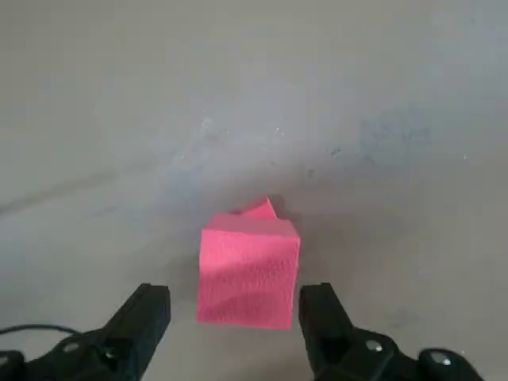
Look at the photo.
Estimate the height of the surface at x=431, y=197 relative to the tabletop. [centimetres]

0.0

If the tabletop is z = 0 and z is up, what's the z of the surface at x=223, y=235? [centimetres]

12.1

